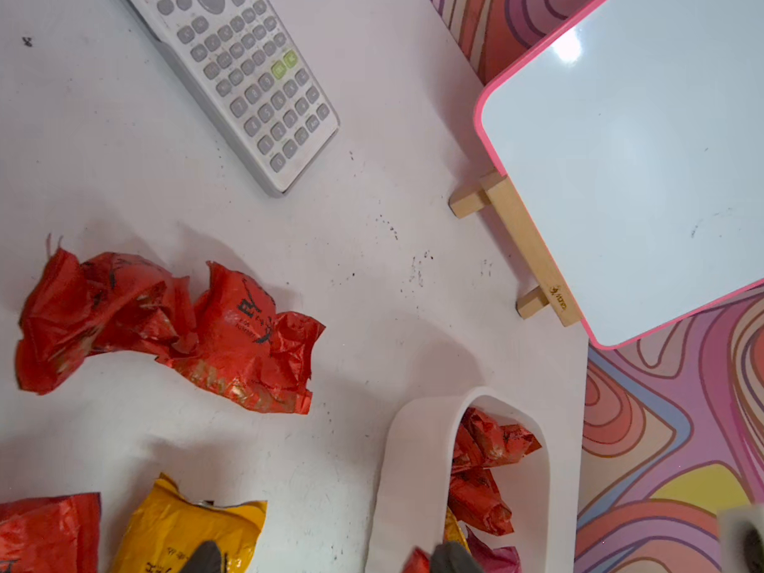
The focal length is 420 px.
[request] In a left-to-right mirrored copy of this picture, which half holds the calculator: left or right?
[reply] right
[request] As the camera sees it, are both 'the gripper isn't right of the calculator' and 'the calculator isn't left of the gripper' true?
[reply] no
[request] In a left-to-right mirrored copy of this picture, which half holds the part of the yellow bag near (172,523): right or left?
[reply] right
